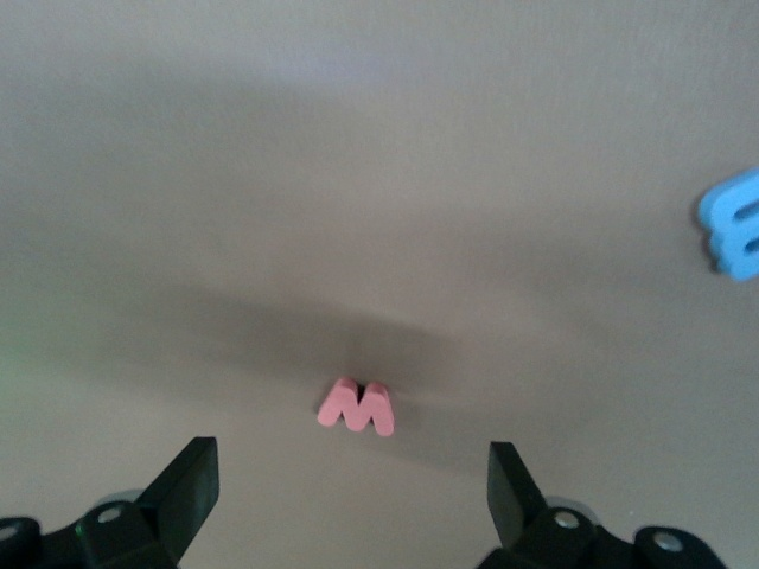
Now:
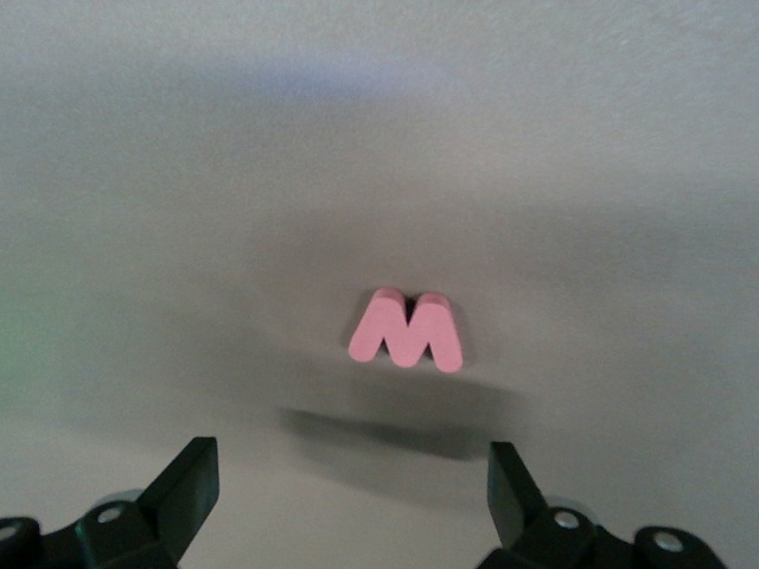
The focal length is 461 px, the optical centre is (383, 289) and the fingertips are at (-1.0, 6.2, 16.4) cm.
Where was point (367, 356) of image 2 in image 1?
[330, 422]
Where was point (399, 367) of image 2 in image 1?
[351, 431]
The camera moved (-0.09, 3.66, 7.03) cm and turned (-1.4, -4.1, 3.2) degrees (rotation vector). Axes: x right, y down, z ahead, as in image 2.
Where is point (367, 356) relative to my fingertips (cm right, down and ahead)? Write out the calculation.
In image 1: (330, 422)
Lens distortion: small
Without the rotation = (330, 422) rotated by (1.4, 4.1, -3.2) degrees = (371, 411)
Parallax in y = 411 - 356 = 55 px
Pixels from centre = 411 - 289 = 122 px
Depth = (focal length * move down - pixels from centre * move ahead) / parallax = (461 * 3.66 - 122 * 7.03) / 55 = (1687.26 - 857.66) / 55 = 829.6 / 55 = 15.1 cm
Right of the camera = (x - centre x) * depth / focal length = (367 - 383) * 15.1 / 461 = -0.5 cm
Down from the camera = (y - centre y) * depth / focal length = (356 - 289) * 15.1 / 461 = 2.2 cm
From the fingertips = (right, down, depth) - fingertips = (-0.5, 2.2, 15.1) - (-1.0, 6.2, 16.4) = (0.5, -4.0, -1.3) cm
Would the fingertips close on that exact spot? no
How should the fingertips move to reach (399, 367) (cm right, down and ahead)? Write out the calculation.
In image 1: (351, 431)
Lens distortion: small
Without the rotation = (351, 431) rotated by (1.4, 4.1, -3.2) degrees = (392, 419)
Parallax in y = 419 - 367 = 52 px
Pixels from centre = 419 - 289 = 130 px
Depth = (focal length * move down - pixels from centre * move ahead) / parallax = (461 * 3.66 - 130 * 7.03) / 52 = (1687.26 - 913.9) / 52 = 773.36 / 52 = 14.9 cm
Right of the camera = (x - centre x) * depth / focal length = (399 - 383) * 14.9 / 461 = 0.5 cm
Down from the camera = (y - centre y) * depth / focal length = (367 - 289) * 14.9 / 461 = 2.5 cm
From the fingertips = (right, down, depth) - fingertips = (0.5, 2.5, 14.9) - (-1.0, 6.2, 16.4) = (1.5, -3.7, -1.5) cm
Would the fingertips close on that exact spot? no
